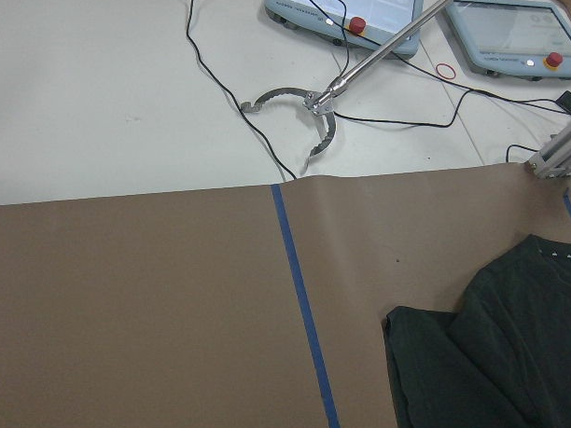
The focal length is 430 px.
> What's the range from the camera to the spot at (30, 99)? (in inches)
24.6
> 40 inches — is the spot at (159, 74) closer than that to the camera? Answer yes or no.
Yes
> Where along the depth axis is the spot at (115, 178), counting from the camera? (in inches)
23.1
